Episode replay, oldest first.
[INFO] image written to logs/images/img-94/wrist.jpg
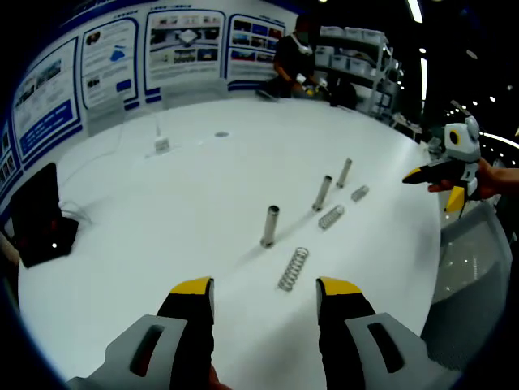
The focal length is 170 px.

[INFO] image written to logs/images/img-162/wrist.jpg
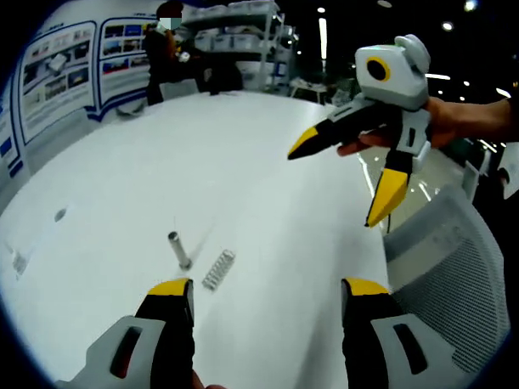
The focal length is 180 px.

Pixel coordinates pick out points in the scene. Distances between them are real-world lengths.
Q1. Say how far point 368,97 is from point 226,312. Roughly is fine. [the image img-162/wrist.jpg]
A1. around 11 in

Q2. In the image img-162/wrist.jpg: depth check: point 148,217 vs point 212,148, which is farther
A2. point 212,148

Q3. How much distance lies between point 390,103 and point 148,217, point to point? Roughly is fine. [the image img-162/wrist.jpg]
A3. around 14 in

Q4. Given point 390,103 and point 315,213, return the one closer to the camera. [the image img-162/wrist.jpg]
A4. point 390,103

